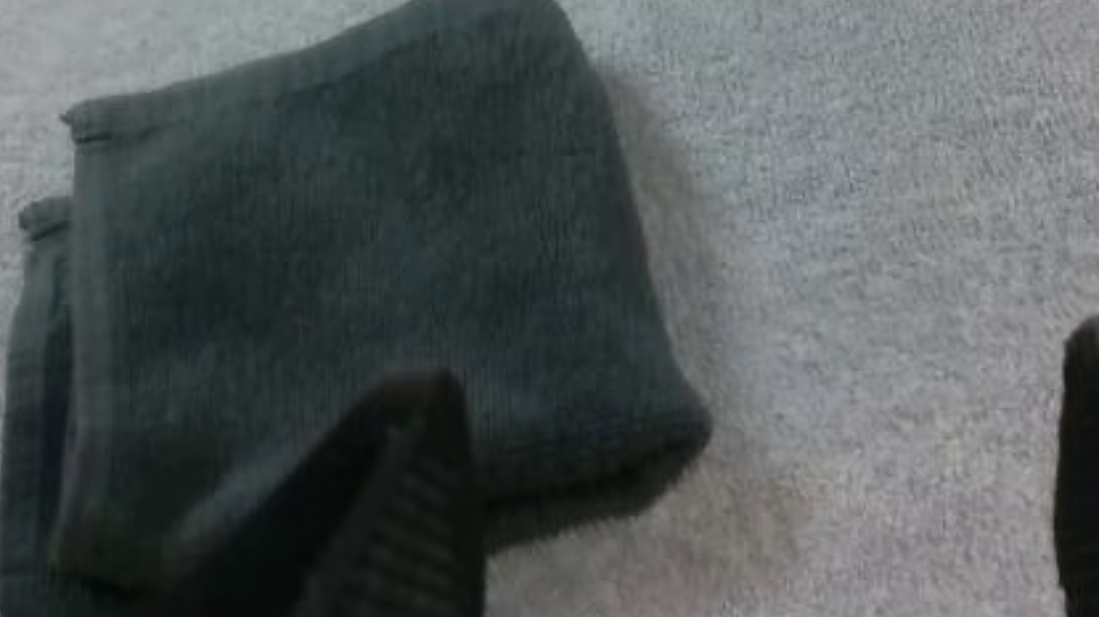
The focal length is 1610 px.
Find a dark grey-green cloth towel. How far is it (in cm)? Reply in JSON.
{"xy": [393, 197], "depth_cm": 37.8}
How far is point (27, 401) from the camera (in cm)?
35.7
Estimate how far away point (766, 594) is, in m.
0.337
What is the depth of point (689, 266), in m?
0.401
